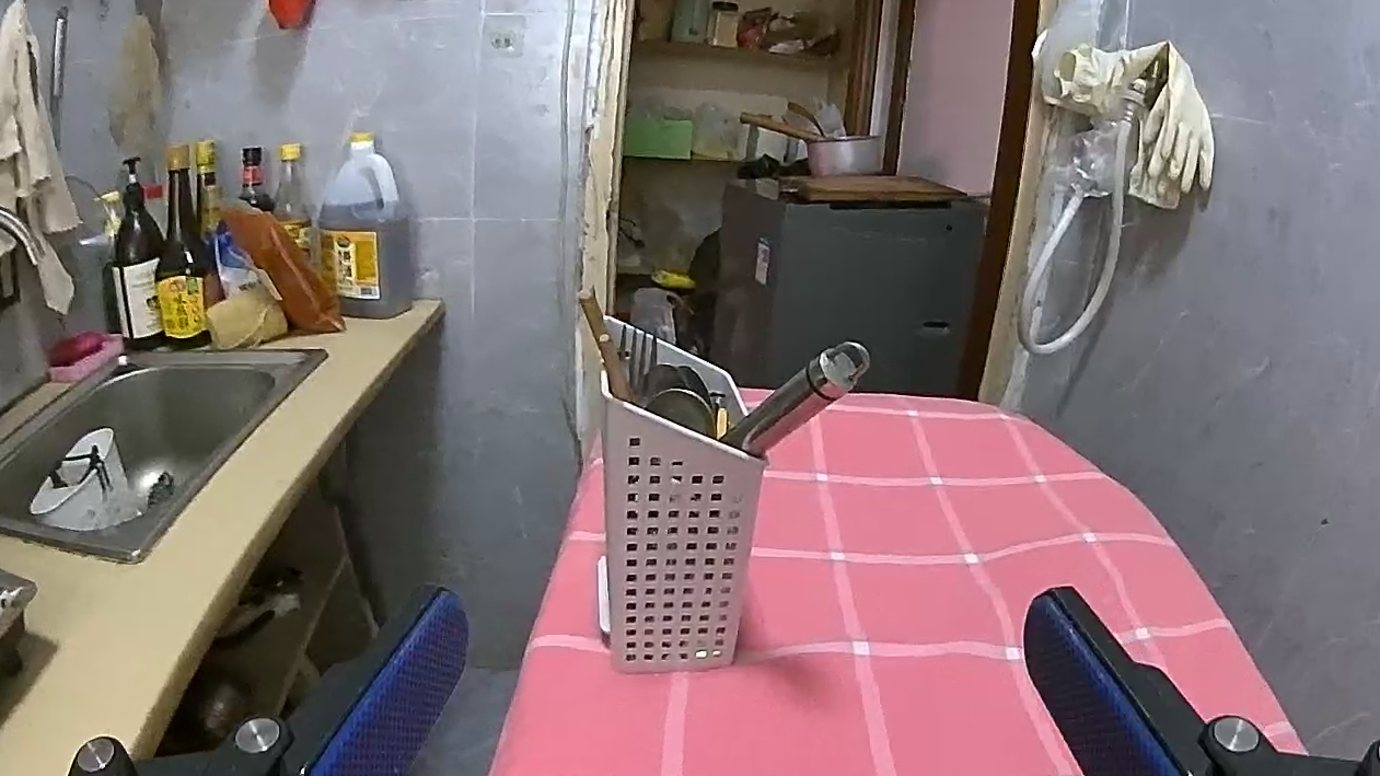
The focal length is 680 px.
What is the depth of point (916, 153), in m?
1.86
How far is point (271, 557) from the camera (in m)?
0.83
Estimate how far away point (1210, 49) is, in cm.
72.0
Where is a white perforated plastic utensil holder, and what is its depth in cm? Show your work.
Pixel: (681, 498)
Edge pixels: (606, 523), (755, 518)
Size in pixels = sqrt((755 - 606)**2 + (523 - 518)**2) = 149 px
True size ~ 7.1 cm
Distance from the camera = focal length * true size / size in pixels = 680 * 7.1 / 149 = 32.4 cm
